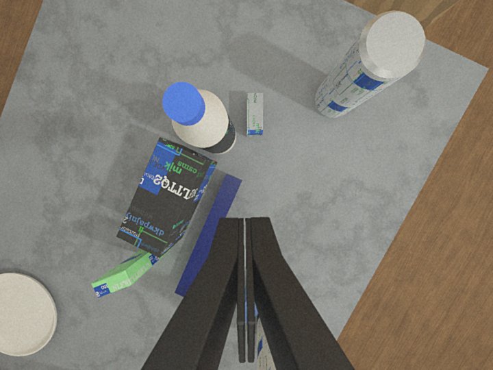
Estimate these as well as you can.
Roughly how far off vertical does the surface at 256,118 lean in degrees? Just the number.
90

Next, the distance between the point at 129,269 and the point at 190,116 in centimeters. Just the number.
17.9

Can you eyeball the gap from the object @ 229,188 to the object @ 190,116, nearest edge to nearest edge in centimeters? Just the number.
3.1

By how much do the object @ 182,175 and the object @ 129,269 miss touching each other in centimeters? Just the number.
1.1

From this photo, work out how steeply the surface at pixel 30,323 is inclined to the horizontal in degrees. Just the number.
0

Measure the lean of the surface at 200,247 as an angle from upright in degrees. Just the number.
90

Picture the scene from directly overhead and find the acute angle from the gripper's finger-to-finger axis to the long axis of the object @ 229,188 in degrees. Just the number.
65

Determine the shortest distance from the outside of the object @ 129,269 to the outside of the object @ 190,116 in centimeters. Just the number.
14.9

